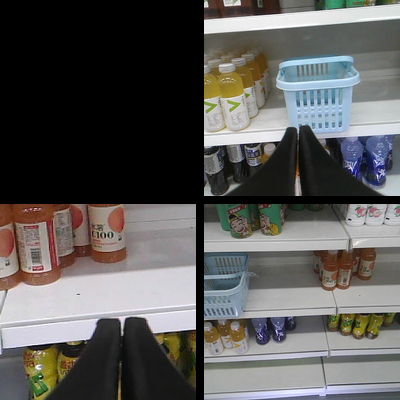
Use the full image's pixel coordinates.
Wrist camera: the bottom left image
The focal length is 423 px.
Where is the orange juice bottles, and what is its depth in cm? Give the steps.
Pixel: (38, 222)
Opposite edges: (14, 223), (53, 219)
Apparent size = √((53 - 14)² + (223 - 219)²) = 39 px
Real size ≈ 5.9 cm
Depth = focal length · real size / apparent size = 423 · 5.9 / 39 = 64.0 cm
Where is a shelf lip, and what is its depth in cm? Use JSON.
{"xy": [192, 308], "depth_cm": 60.1}
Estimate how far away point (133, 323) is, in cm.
11.3
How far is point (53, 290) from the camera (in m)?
0.664
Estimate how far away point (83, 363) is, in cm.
9.0
